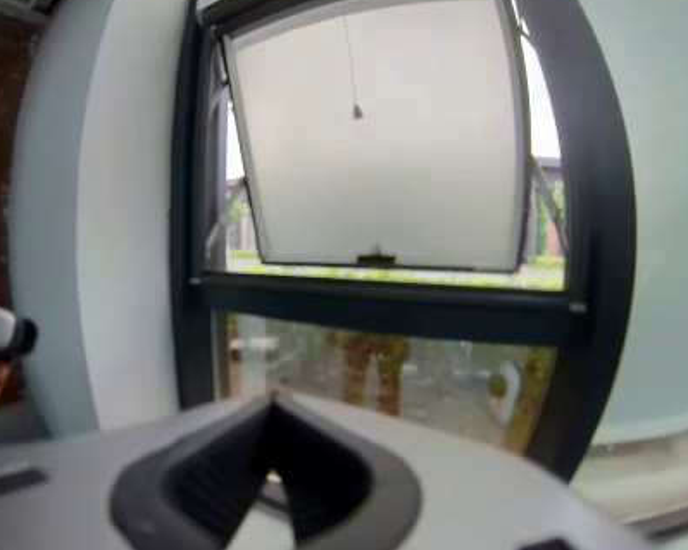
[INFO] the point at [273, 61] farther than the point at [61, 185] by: 314 millimetres
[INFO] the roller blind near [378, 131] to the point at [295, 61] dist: 327 millimetres
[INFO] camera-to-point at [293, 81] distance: 654 millimetres
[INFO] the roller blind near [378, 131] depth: 675 millimetres
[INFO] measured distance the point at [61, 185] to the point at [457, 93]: 971 millimetres
